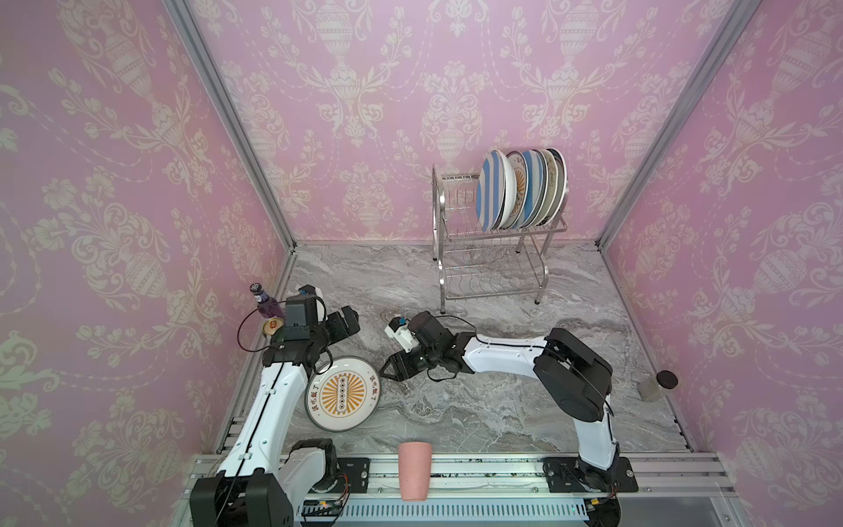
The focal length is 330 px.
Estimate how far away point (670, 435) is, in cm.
81.3
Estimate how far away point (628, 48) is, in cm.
77.3
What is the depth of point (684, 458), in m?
0.79
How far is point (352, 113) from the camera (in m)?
0.90
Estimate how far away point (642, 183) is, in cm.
102.7
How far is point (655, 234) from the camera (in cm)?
99.5
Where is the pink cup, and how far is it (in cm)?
(415, 457), 72.7 cm
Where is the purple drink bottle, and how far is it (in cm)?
(268, 306), 89.5 cm
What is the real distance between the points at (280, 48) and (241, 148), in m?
0.30
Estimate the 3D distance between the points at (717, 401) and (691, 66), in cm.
81.6
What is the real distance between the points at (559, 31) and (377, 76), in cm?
44.1
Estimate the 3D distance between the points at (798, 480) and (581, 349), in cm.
52.4
